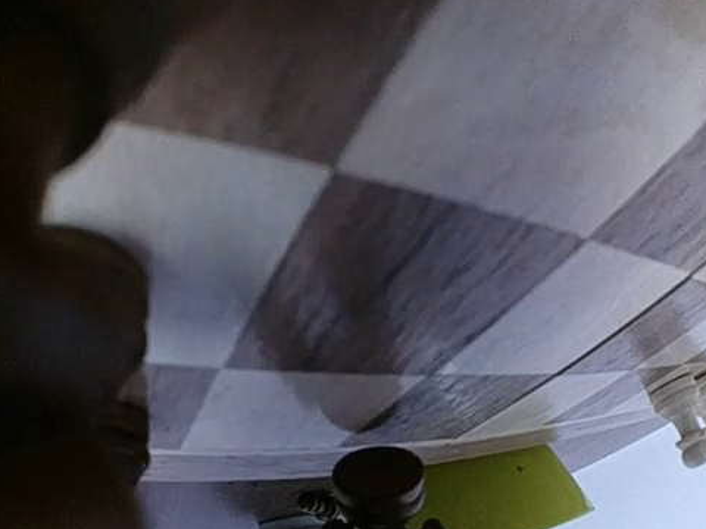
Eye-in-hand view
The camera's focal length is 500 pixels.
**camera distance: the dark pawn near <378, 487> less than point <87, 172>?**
nope

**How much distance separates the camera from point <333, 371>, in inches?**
2.4

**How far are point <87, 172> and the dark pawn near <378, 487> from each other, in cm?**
6.7

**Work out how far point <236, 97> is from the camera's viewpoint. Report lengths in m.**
0.028

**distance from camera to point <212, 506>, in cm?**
23.8

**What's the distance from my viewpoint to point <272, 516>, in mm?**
295

